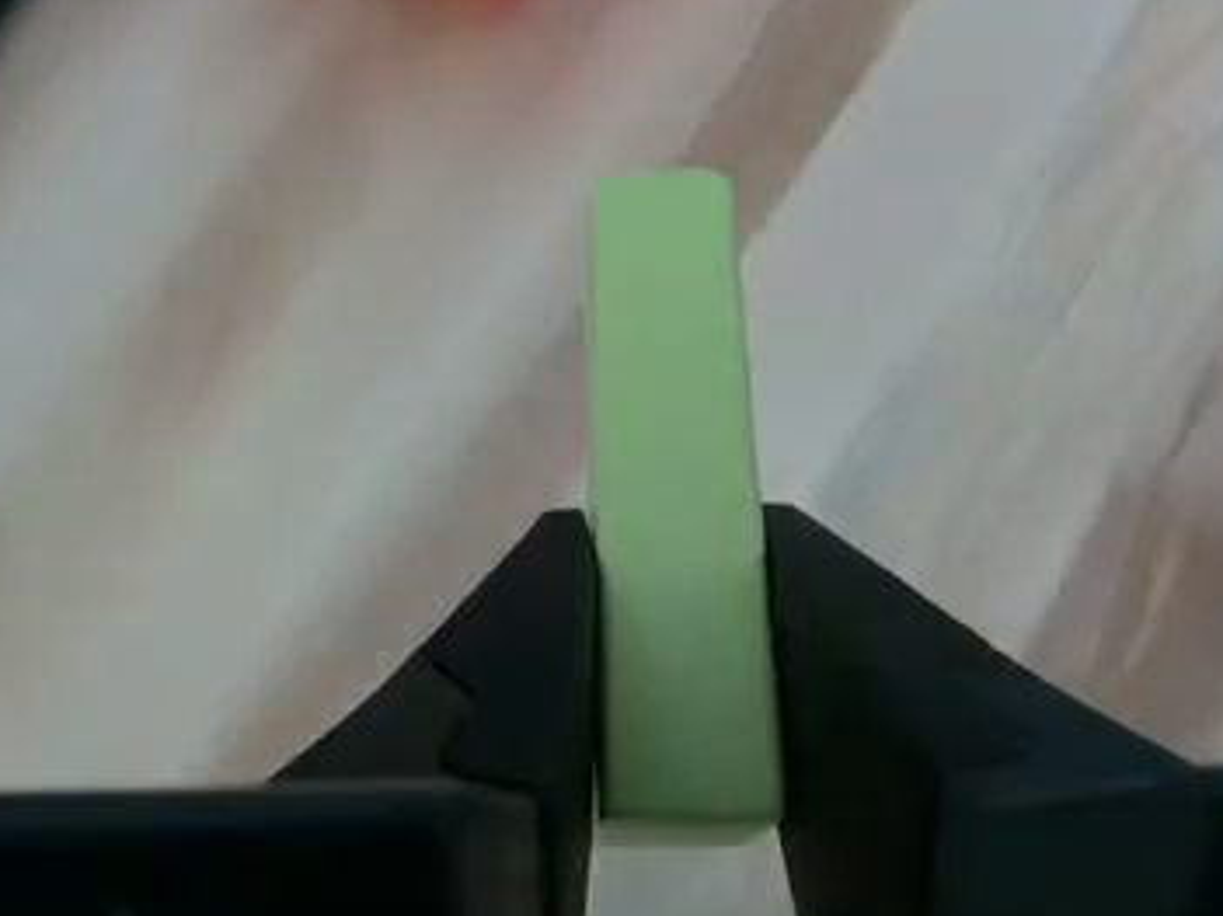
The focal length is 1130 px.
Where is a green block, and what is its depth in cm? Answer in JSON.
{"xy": [688, 771], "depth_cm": 8.3}
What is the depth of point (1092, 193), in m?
0.246
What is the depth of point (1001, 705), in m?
0.067
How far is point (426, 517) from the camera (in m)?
0.263
